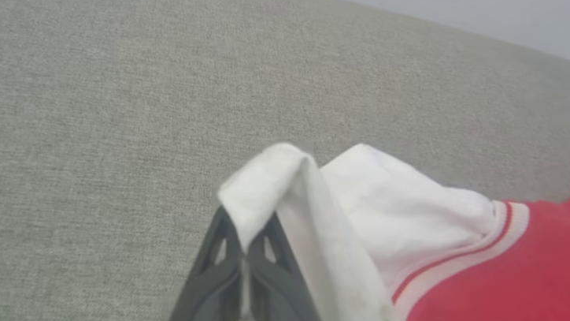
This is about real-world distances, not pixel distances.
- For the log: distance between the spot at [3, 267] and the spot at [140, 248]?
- 0.051 meters
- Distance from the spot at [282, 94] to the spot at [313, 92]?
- 0.024 meters
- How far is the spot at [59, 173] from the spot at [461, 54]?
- 0.366 meters
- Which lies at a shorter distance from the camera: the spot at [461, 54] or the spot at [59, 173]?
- The spot at [59, 173]
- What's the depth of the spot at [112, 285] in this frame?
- 0.145 meters
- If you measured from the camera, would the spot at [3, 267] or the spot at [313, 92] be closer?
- The spot at [3, 267]
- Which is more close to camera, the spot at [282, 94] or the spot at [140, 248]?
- The spot at [140, 248]
